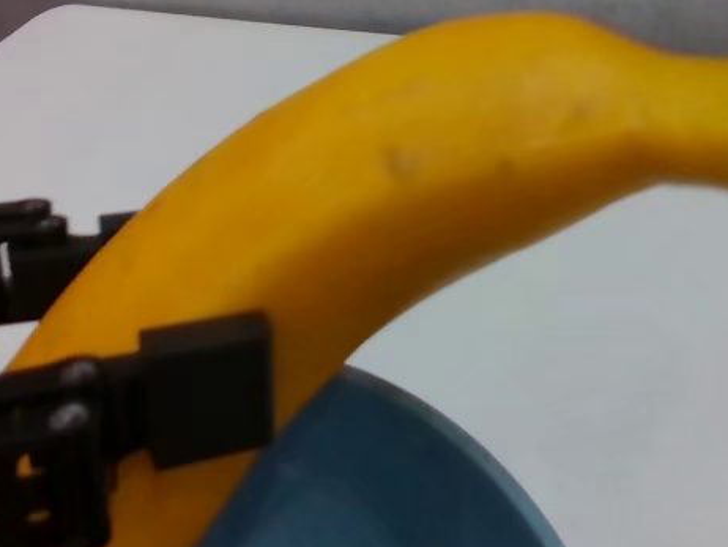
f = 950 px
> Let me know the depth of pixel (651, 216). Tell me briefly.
The camera depth at pixel (651, 216) is 440 mm.
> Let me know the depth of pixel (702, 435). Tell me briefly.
The camera depth at pixel (702, 435) is 349 mm.
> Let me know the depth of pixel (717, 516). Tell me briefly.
The camera depth at pixel (717, 516) is 324 mm.
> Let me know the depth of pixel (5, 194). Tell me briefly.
The camera depth at pixel (5, 194) is 604 mm.
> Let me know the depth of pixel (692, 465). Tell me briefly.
The camera depth at pixel (692, 465) is 341 mm.
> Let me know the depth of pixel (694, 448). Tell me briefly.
The camera depth at pixel (694, 448) is 346 mm.
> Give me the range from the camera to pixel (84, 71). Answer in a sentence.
From where the picture was taken, pixel (84, 71) is about 710 mm away.
